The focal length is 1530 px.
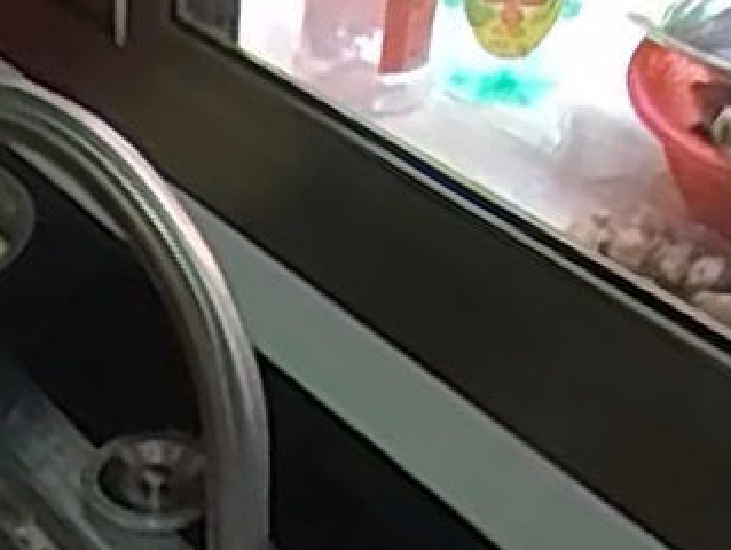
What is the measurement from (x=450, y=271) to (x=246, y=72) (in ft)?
0.53

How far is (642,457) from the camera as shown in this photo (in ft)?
2.09

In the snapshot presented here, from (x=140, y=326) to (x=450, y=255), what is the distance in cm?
33.8

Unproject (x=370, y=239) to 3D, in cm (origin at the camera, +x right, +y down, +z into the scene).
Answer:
(0.2, -1.7, 74.6)

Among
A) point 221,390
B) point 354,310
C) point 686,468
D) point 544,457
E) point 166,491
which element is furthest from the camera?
point 166,491

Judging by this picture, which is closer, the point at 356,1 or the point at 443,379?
the point at 443,379

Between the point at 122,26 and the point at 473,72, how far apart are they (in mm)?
247

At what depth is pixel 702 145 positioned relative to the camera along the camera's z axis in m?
0.80

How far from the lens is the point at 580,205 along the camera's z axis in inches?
33.60

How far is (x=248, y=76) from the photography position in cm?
78.0

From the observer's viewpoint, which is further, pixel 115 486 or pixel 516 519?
pixel 115 486

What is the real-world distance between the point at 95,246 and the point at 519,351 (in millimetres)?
389

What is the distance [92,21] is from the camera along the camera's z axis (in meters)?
0.91

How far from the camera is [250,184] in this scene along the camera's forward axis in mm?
809

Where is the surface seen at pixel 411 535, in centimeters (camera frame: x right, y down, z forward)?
(2.3, 13.2, 78.9)

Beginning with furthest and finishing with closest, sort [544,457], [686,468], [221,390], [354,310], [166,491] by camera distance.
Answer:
[166,491]
[354,310]
[544,457]
[686,468]
[221,390]

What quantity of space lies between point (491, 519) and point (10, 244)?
42.7 centimetres

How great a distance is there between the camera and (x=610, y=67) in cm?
91.2

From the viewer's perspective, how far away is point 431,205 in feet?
2.26

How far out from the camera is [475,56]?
98.6 cm

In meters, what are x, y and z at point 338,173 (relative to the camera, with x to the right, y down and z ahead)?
(-0.013, -0.050, 0.745)

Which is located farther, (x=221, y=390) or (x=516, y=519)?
(x=516, y=519)

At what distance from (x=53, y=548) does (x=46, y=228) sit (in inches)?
8.98
